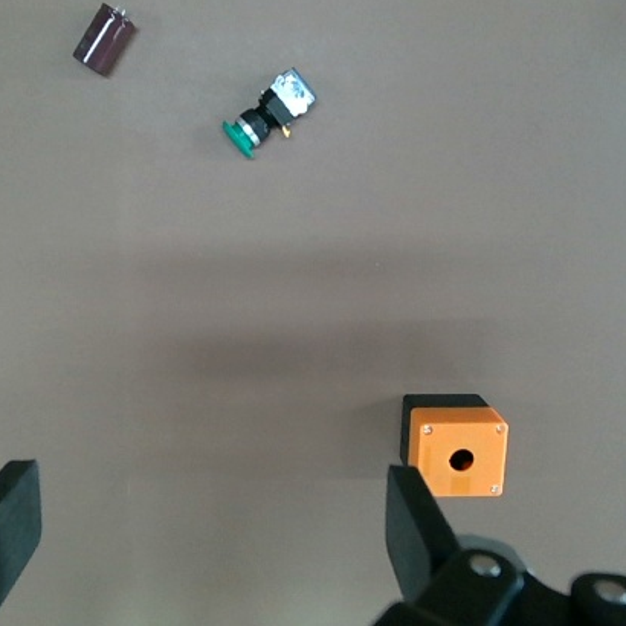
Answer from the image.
the dark cylindrical capacitor at <109, 34> L-R distance from jaws ... left 109 millimeters
the bolt at <611, 591> L/R ... right
fingertips to the orange box at <455, 435> ... 407 millimeters
